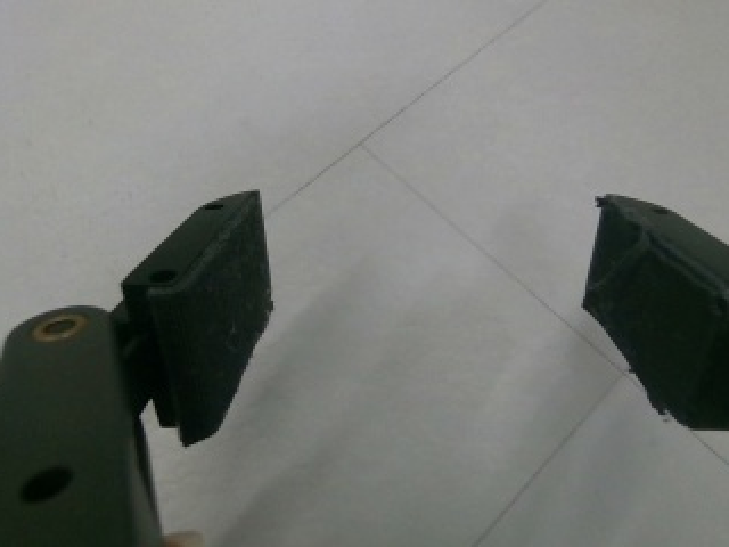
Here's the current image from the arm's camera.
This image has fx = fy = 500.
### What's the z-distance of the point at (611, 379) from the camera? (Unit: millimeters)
112 millimeters

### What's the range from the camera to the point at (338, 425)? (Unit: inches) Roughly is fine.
4 inches

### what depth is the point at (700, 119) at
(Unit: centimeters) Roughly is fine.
14 centimeters

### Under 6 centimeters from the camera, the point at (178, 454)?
No

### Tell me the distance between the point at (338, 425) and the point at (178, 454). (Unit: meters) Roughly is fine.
0.04 meters

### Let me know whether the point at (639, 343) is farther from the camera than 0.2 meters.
No

